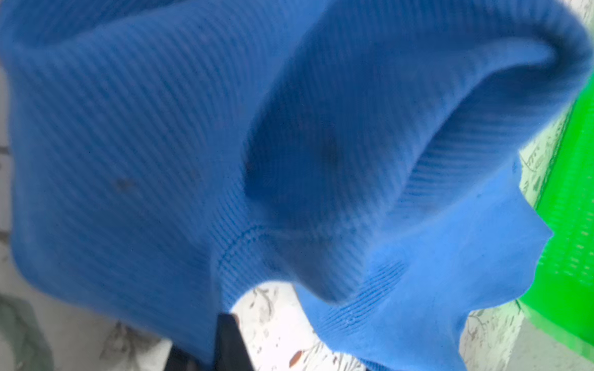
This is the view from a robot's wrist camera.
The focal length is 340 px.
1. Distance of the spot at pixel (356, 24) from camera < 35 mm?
No.
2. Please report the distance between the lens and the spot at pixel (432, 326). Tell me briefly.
Around 221 mm.
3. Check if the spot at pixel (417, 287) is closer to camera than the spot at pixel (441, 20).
No.
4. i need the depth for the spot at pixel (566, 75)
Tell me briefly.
Depth: 87 mm.
